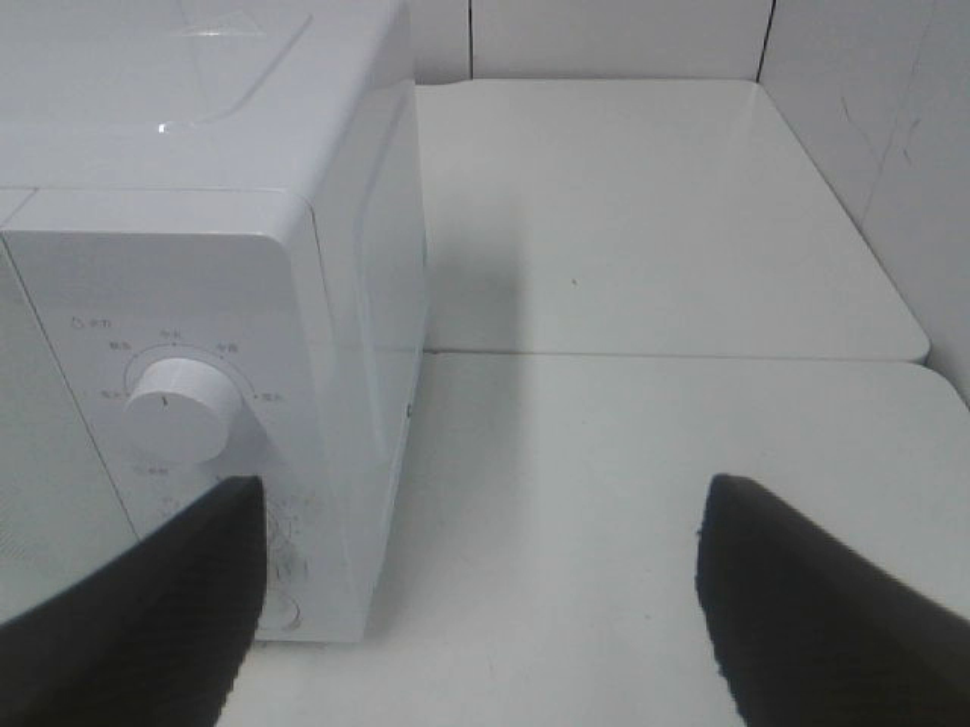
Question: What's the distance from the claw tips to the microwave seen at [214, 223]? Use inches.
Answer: It's 6.7 in.

